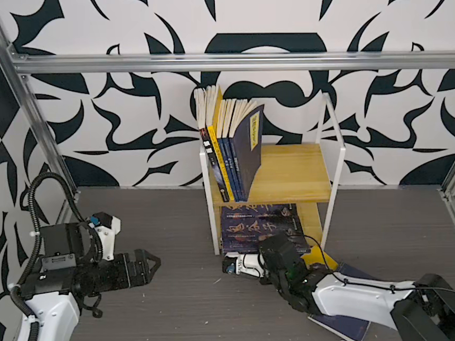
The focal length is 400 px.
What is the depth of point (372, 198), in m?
1.261
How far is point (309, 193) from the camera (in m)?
0.938
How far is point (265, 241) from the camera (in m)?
0.767
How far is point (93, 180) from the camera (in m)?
1.258
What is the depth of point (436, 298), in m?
0.564
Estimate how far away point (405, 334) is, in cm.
52.7
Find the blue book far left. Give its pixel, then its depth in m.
(232, 121), 0.822 m
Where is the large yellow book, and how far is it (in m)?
(212, 129), 0.778 m
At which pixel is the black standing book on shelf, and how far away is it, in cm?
(203, 114), 79.2 cm
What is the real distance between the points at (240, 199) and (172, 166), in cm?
39.2
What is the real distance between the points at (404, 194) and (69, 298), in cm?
105.9
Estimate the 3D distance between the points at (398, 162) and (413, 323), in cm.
82.5
